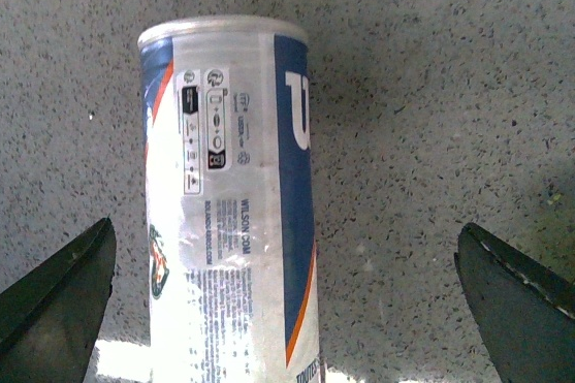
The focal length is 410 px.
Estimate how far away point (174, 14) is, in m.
0.231
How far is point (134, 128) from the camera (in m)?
0.233
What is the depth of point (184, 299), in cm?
15.0
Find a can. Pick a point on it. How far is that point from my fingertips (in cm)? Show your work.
Where the fingertips would meet: pixel (277, 232), depth ≈ 10.0 cm
Can: pixel (229, 212), depth ≈ 14.8 cm
Forward = object depth − fingertip depth = 14.8 − 10.0 = 4.8 cm
Right of the fingertips ≈ -1.3 cm
Down from the fingertips ≈ 0.3 cm
Distance = √(forward² + right² + down²) = √(4.8² + (-1.3)² + 0.3²) = 5.0 cm
